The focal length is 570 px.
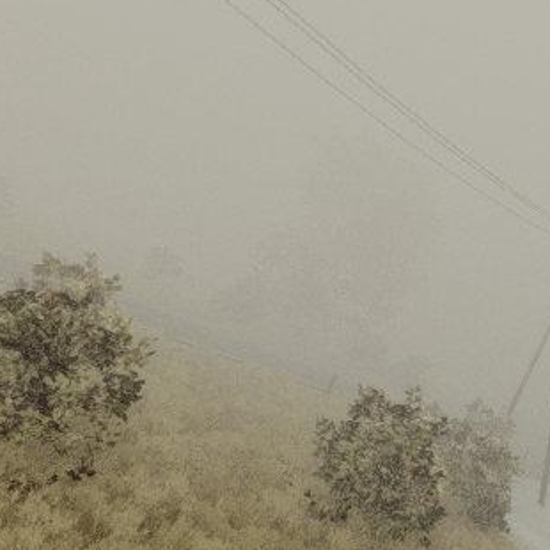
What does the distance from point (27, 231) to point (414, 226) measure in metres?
27.9

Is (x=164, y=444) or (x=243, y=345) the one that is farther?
(x=243, y=345)

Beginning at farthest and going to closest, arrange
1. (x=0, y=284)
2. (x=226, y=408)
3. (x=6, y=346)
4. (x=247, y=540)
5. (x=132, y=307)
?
(x=132, y=307), (x=0, y=284), (x=226, y=408), (x=247, y=540), (x=6, y=346)

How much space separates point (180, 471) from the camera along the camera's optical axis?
10.2m

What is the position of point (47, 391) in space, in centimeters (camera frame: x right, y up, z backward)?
(-280, -153, -799)

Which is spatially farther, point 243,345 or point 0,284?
point 243,345

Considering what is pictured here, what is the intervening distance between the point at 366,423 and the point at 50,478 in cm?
518

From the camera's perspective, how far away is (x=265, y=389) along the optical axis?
790 inches

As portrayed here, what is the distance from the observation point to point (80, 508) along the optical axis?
24.5ft

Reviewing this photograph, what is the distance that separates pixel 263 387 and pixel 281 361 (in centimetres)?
966

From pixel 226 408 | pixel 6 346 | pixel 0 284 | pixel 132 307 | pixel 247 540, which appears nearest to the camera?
pixel 6 346

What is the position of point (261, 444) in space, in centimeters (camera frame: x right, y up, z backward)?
(-17, -371, -1245)

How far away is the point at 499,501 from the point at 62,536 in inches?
423

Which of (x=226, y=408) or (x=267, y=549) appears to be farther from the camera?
(x=226, y=408)

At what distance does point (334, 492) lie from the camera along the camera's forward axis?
11.3 metres

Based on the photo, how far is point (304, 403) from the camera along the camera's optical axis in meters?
21.6

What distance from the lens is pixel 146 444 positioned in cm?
998

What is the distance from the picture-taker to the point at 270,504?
9392mm

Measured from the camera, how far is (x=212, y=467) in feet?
34.1
